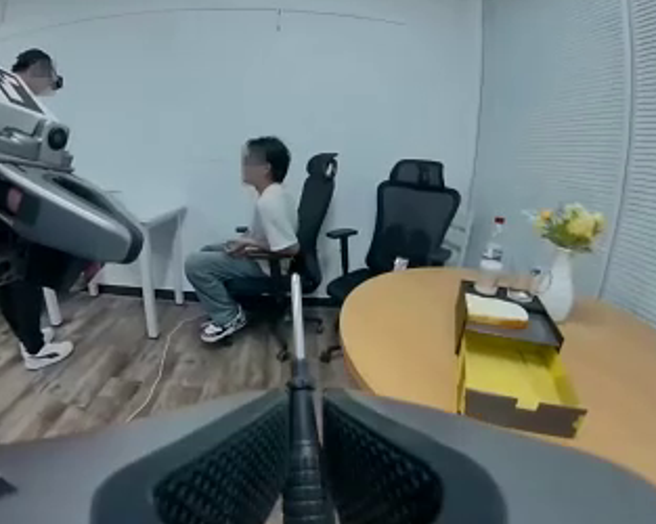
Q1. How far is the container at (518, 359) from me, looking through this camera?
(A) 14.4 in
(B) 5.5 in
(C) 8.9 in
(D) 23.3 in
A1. (D)

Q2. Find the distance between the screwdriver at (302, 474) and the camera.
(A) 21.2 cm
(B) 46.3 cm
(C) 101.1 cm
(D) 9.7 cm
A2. (D)

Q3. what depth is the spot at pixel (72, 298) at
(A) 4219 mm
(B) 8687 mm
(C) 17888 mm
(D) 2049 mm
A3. (D)

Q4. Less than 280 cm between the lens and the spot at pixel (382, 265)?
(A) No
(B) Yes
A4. (B)

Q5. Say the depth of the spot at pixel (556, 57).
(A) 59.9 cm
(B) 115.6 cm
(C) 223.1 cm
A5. (B)

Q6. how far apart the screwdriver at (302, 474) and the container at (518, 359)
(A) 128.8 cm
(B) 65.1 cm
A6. (B)

